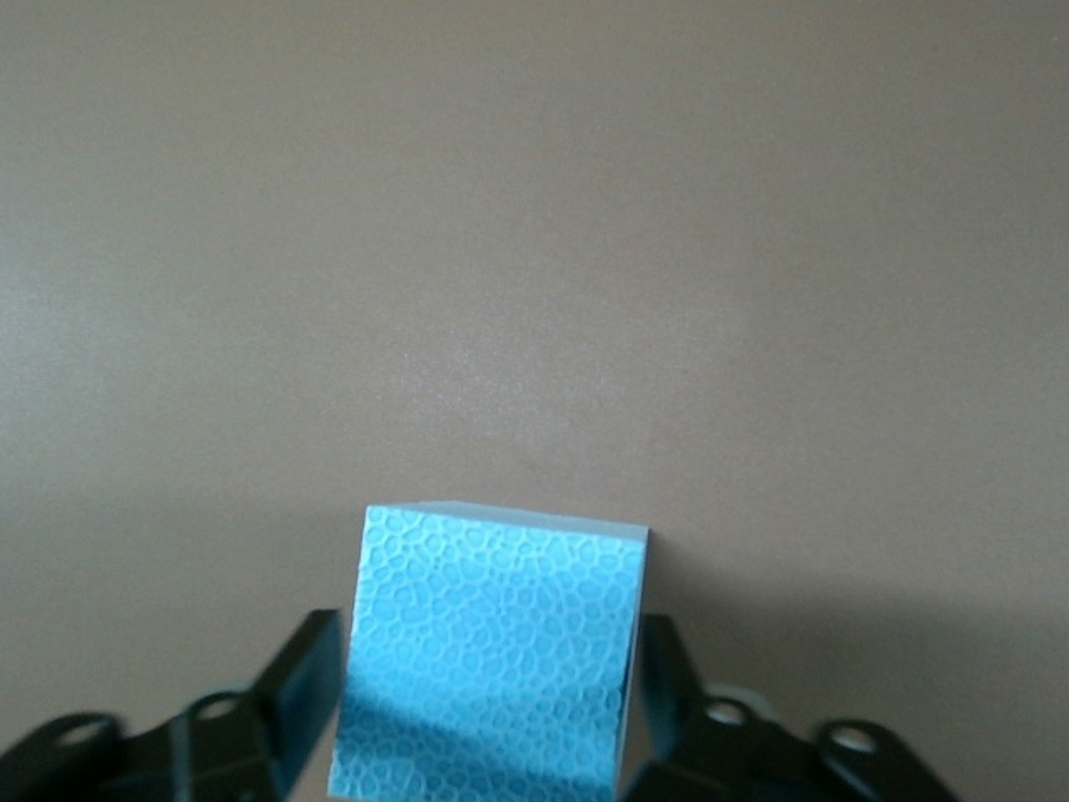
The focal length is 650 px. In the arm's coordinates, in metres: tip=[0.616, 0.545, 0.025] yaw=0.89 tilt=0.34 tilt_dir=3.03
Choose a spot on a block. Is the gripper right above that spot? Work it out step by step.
Block: pixel (493, 652)
Where the gripper would land: (496, 638)
Error right in the picture ≈ 0.007 m
Error up in the picture ≈ 0.003 m
Picture right, in the arm's axes = (cos(yaw), sin(yaw)) = (cos(0.89), sin(0.89)) = (0.629, 0.777)
Picture up, in the arm's axes = (-sin(yaw), cos(yaw)) = (-0.777, 0.629)
Move = error right · picture right + error up · picture up = 0.007 · (0.629, 0.777) + 0.003 · (-0.777, 0.629) = (0.002, 0.007) m
Target = tip + move = (0.616, 0.545) + (0.002, 0.007) = (0.618, 0.552) m
Length of the move = √(0.002² + 0.007²) = 0.007 m
Lined up (within 0.02 m)? 0.007 < 0.02, so yes
